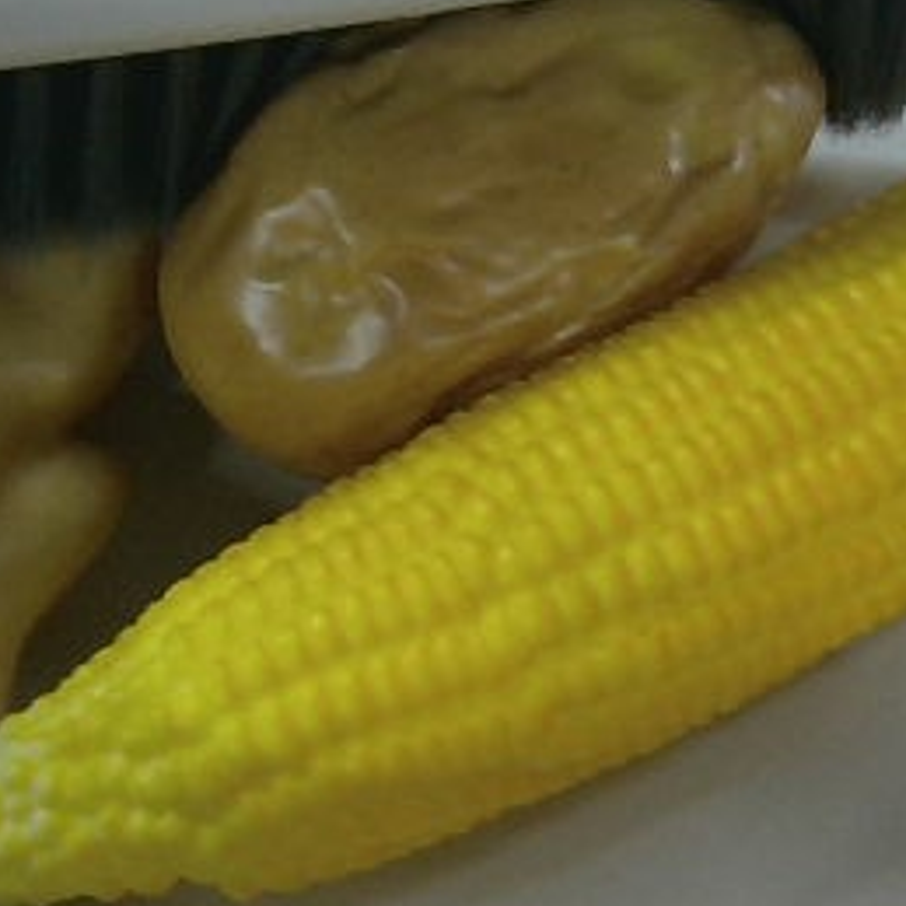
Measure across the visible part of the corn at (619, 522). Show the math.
Physical size ≈ 4.4 cm
Edge pixels: (542, 374), (720, 715)
Size in the image = √((720 - 542)² + (715 - 374)²) = 385 px
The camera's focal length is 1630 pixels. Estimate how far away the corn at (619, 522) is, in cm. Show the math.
Distance = focal length × physical size / size in the image = 1630 × 4.4 / 385 = 18.6 cm
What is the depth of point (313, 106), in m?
0.190
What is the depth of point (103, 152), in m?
0.189
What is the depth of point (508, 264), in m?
0.188
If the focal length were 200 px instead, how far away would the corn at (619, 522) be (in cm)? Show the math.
Distance = focal length × physical size / size in the image = 200 × 4.4 / 385 = 2.3 cm
